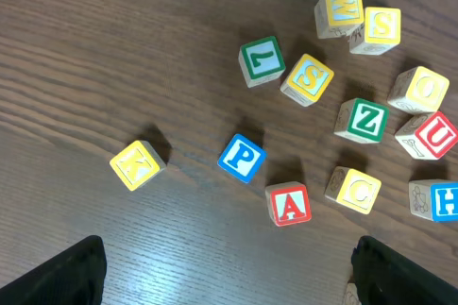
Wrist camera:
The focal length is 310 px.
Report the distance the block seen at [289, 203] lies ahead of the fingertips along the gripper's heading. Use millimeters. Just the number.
130
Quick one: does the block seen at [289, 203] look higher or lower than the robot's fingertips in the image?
higher
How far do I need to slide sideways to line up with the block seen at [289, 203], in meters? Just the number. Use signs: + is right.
+0.051
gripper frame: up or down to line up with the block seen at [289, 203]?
down
